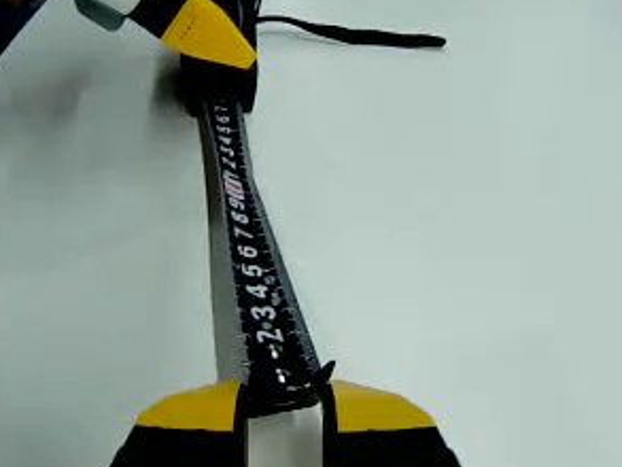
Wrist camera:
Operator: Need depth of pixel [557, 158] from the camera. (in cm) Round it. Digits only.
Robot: 24
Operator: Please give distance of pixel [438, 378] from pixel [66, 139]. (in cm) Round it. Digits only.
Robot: 24
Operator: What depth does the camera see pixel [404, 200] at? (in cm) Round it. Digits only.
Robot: 22
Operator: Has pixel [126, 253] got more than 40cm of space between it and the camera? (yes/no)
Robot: No
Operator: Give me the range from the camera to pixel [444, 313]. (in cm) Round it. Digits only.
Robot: 17
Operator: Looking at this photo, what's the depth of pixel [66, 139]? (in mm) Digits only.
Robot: 236
